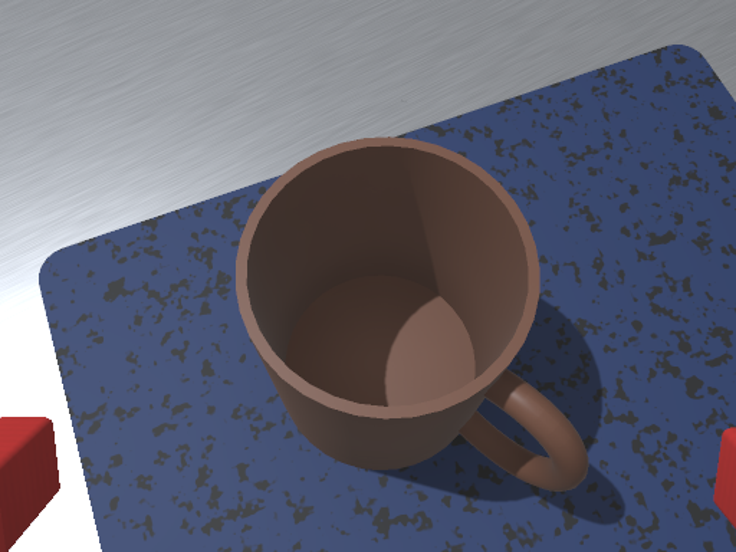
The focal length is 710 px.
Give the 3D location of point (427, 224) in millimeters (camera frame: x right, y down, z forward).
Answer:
(20, -17, 241)

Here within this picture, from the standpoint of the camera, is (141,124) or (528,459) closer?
(528,459)

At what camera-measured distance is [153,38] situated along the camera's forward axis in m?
0.343

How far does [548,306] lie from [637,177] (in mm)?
76

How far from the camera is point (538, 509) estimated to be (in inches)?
10.28

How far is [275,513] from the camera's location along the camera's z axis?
260 mm

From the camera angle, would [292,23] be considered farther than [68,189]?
Yes

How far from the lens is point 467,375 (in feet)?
0.905

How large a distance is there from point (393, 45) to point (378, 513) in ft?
0.706

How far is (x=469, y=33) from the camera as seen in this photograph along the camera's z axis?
34.5 centimetres

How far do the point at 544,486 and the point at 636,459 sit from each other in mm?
67

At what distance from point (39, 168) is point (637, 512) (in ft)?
0.936

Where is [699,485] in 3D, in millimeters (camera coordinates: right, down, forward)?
(124, 78, 265)

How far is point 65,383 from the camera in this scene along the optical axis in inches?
10.96

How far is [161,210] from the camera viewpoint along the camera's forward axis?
308mm

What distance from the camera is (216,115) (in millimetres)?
326

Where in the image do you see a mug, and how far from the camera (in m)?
(400,309), 0.286 m

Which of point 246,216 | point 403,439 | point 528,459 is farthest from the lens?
point 246,216
